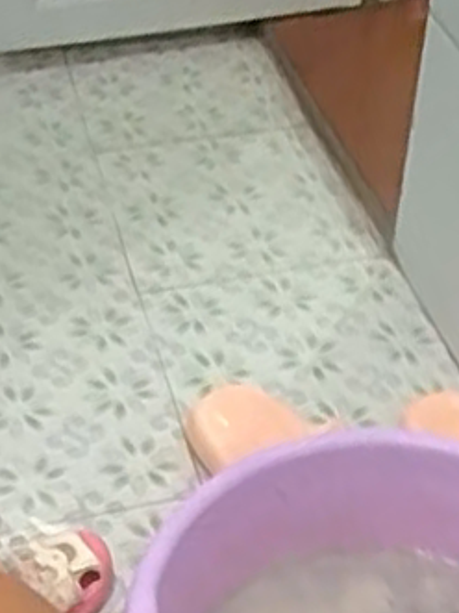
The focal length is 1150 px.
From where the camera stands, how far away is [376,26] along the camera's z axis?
1.687 meters

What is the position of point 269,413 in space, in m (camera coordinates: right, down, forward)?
(0.038, 0.104, 1.101)

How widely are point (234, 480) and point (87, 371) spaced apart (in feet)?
1.258

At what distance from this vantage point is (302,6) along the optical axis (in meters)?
1.644

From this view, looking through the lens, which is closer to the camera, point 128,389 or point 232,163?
point 128,389

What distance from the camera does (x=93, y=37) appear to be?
1.645 metres

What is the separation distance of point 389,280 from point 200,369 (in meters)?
0.256

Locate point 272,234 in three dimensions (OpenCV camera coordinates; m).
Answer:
(0.052, -0.086, 1.379)

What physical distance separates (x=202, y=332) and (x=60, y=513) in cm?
27.2

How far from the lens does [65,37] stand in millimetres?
1645

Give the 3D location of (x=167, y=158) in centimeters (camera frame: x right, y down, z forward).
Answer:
(-7.9, -18.8, 147.7)

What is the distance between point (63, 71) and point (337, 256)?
56.6 centimetres

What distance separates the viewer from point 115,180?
1441 mm

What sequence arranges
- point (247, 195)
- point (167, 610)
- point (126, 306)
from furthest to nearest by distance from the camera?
point (247, 195)
point (126, 306)
point (167, 610)

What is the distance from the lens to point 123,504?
1051 mm

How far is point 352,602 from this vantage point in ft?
2.850

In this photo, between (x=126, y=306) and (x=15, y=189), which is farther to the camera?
(x=15, y=189)

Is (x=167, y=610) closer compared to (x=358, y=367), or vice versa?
(x=167, y=610)

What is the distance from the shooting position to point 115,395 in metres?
1.151

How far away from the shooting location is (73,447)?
1114mm

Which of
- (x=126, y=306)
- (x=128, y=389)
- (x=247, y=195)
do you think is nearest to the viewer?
(x=128, y=389)

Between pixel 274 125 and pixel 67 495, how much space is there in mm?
671

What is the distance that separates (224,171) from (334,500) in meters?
0.684
